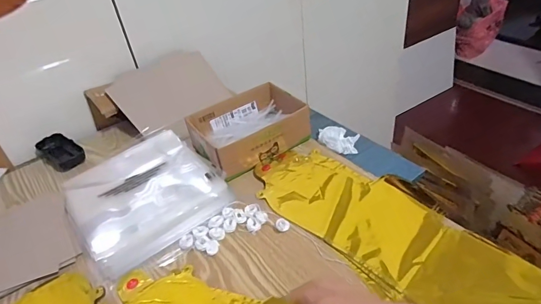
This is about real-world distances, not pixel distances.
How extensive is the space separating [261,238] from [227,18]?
0.600m

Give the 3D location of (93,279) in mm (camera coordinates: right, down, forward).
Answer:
(-231, 166, 495)

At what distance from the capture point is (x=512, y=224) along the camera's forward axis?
2.349 ft

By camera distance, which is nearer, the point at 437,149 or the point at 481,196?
the point at 481,196

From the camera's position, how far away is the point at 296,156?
639 mm

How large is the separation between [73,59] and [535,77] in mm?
2464

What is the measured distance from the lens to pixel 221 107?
0.700 m

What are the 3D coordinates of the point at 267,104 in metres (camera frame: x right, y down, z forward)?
(-0.006, -0.091, 0.723)

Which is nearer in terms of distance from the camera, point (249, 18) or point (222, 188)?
point (222, 188)

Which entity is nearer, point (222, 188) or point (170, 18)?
point (222, 188)

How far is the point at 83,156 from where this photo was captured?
0.715 m

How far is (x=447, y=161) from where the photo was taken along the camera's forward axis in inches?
29.47

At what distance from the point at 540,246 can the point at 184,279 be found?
0.630 meters

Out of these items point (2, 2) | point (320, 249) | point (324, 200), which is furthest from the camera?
point (2, 2)

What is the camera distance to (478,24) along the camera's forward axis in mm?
2421

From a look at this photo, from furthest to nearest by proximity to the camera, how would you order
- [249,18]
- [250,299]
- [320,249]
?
1. [249,18]
2. [320,249]
3. [250,299]

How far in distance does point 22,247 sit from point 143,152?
0.769 ft

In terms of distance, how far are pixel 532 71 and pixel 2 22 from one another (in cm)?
257.7

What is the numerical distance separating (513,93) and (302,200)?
215.4 cm

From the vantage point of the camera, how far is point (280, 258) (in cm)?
49.8

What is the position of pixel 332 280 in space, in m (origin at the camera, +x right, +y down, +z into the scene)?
(0.075, 0.156, 0.460)

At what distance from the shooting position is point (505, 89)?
7.281ft

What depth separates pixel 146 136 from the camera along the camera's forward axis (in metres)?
0.725
